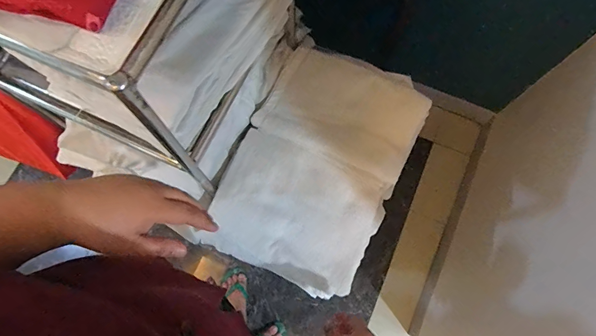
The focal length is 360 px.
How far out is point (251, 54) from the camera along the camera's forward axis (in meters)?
0.591

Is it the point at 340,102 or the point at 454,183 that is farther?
the point at 454,183

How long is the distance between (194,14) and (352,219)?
0.447 meters

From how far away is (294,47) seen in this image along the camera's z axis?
0.833 metres

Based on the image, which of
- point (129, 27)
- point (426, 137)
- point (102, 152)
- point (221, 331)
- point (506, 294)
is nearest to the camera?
point (129, 27)

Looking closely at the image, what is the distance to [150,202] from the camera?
14.81 inches

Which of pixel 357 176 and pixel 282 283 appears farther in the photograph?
pixel 282 283

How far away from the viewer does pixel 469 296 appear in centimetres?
98.0

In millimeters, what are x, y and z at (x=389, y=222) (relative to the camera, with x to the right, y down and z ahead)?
(337, 198, 1310)

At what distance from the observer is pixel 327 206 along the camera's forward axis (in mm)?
701

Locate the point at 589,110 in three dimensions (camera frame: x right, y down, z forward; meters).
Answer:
(0.668, -0.132, 0.818)

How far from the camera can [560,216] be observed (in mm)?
768

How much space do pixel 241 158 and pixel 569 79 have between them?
908 mm

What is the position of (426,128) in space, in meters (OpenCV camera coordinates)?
(0.516, -0.158, 1.439)

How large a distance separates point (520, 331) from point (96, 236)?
805 millimetres

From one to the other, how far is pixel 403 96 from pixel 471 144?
0.810 m

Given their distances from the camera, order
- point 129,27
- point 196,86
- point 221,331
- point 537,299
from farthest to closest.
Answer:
point 537,299 > point 196,86 > point 221,331 > point 129,27

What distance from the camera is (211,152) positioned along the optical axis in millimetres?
662

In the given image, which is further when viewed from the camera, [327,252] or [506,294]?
[506,294]

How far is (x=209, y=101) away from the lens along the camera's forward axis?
1.807ft

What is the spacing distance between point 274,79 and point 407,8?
19.36 inches

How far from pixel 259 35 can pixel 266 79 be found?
22.8 cm

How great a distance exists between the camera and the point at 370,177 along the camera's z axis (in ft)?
2.371
